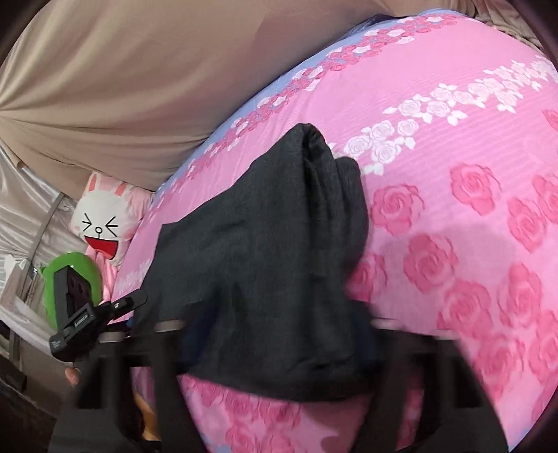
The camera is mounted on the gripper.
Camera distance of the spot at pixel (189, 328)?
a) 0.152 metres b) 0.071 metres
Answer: b
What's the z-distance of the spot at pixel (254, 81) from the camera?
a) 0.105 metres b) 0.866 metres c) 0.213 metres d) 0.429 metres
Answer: d
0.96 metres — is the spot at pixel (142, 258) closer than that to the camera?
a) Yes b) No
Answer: a
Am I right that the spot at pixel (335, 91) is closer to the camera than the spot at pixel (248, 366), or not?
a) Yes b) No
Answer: b
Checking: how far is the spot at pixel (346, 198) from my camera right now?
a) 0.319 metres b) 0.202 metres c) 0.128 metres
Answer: c
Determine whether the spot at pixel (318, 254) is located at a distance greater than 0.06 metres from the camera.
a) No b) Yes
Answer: b
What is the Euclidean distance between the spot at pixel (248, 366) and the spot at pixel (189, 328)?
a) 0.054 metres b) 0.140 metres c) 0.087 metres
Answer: a
